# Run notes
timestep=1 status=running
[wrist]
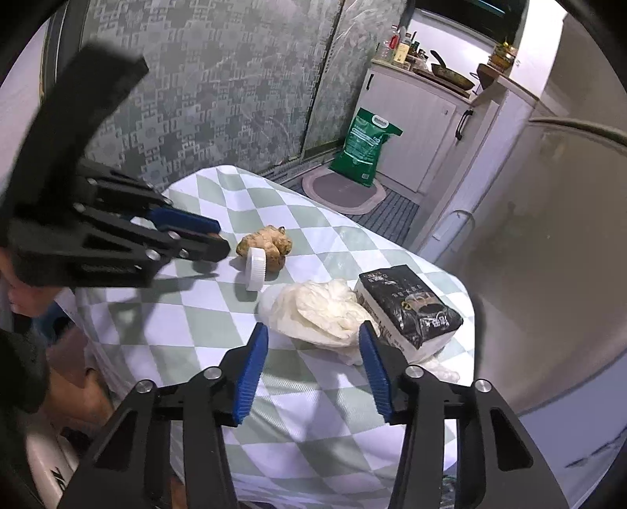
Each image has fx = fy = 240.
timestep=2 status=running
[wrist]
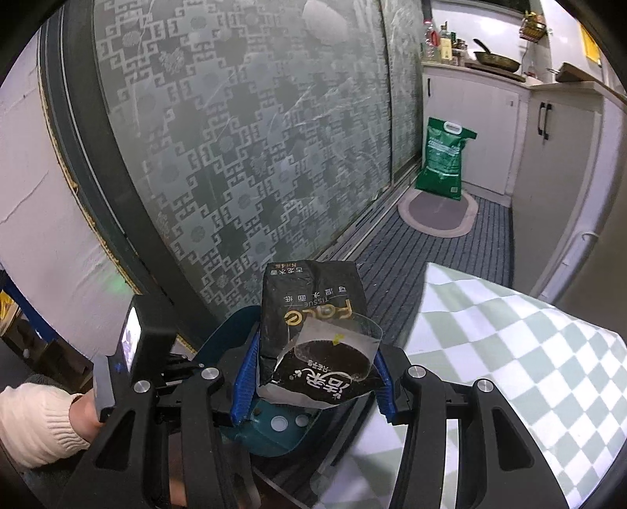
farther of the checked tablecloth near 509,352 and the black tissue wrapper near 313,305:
checked tablecloth
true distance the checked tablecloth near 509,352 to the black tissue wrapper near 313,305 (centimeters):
16.7
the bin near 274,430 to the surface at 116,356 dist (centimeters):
45.3
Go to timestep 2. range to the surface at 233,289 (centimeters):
48.9
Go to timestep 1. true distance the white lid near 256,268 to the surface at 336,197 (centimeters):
105.7
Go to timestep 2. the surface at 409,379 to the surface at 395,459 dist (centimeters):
7.7
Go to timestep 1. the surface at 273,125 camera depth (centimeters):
77.0
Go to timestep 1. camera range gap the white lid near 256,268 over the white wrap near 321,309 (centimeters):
2.1
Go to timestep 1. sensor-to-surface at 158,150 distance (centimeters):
44.9
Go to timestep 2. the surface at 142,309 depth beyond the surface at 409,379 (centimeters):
9.1
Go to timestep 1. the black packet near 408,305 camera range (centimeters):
15.0
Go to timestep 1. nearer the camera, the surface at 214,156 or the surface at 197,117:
surface at 197,117
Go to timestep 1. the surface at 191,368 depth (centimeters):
11.1
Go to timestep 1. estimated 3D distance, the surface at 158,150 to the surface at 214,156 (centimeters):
20.7
